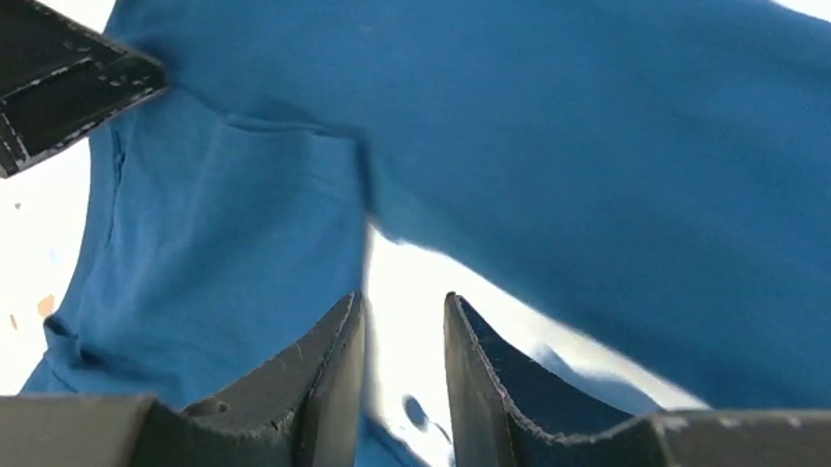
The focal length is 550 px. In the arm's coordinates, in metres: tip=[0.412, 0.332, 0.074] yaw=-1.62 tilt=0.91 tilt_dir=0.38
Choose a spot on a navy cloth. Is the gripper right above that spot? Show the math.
Navy cloth: at (486, 78)
Spot straight below the gripper: (476, 282)
Gap right in the image ~ 0.005 m
Gap up in the image ~ 0.071 m
Image right, in the arm's axes = (cos(yaw), sin(yaw)) = (cos(-1.62), sin(-1.62)) = (-0.049, -0.999)
Image up, in the arm's axes = (-sin(yaw), cos(yaw)) = (0.999, -0.049)
Move = gap right * image right + gap up * image up = 0.005 * (-0.049, -0.999) + 0.071 * (0.999, -0.049) = (0.071, -0.008) m
Goal = tip + move = (0.412, 0.332) + (0.071, -0.008) = (0.483, 0.324) m
Length of the move = sqrt(0.071**2 + (-0.008)**2) = 0.071 m
Lined up (within 0.02 m)? 0.071 >= 0.02, so no
